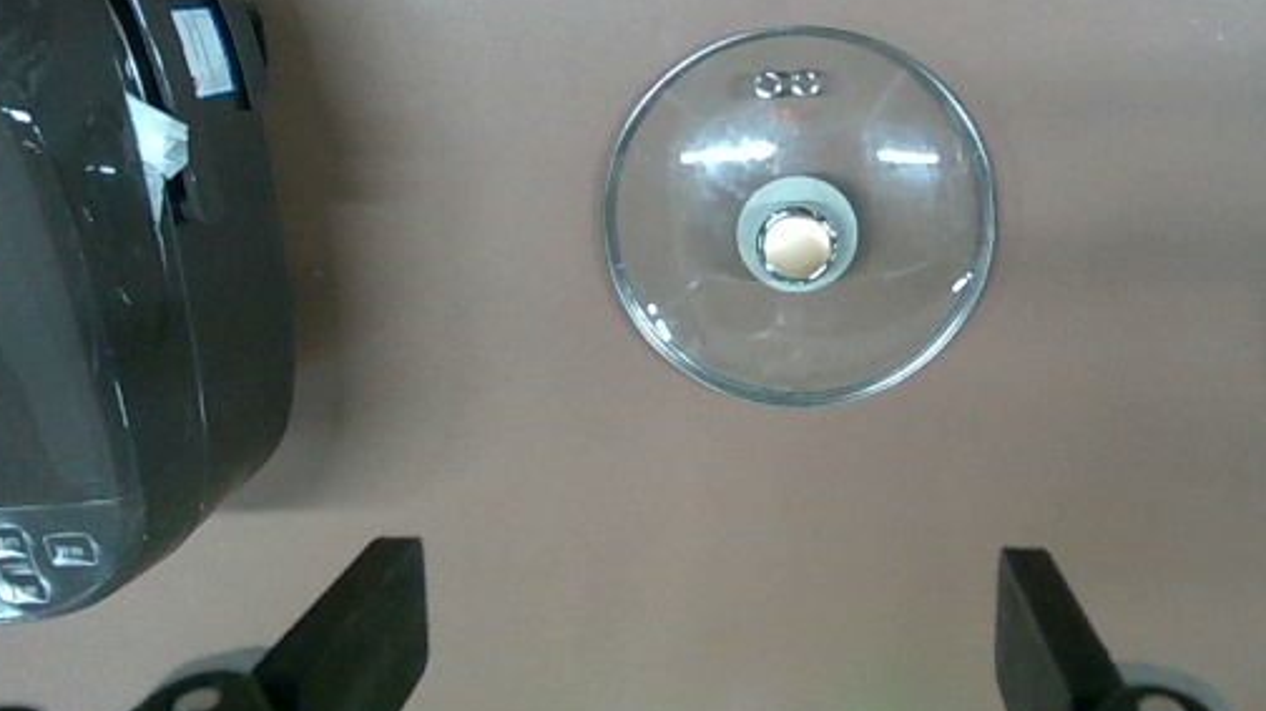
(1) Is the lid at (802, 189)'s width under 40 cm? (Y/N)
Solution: Y
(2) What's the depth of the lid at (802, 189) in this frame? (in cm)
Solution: 56.7
